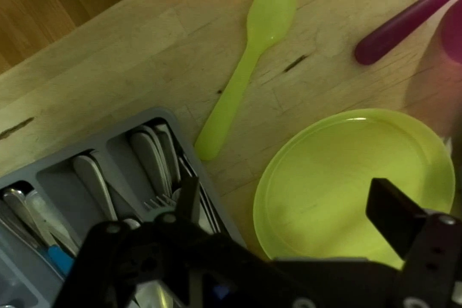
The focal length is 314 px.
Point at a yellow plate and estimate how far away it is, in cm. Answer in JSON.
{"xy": [344, 171], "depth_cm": 29.8}
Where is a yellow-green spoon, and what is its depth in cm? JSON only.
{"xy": [238, 92], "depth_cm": 26.6}
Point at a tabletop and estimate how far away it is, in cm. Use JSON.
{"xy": [139, 77], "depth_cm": 25.9}
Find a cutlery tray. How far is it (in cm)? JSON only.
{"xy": [64, 186], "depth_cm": 26.5}
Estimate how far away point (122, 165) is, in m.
0.246
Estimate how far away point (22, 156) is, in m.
0.281
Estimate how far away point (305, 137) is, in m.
0.284
